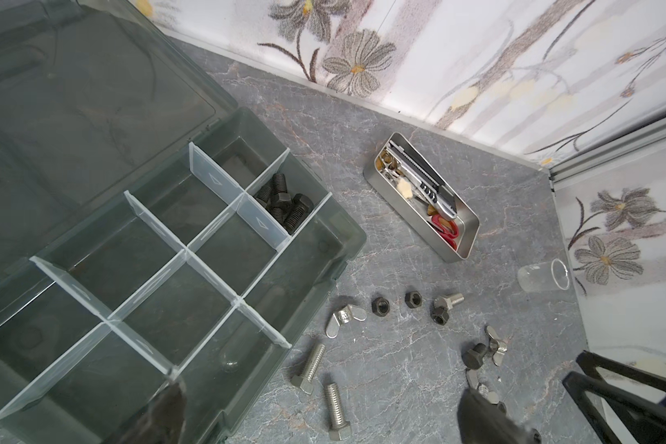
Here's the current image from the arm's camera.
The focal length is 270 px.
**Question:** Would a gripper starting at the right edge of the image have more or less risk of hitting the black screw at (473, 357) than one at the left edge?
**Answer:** more

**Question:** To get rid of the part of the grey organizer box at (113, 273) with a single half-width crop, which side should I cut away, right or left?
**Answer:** left

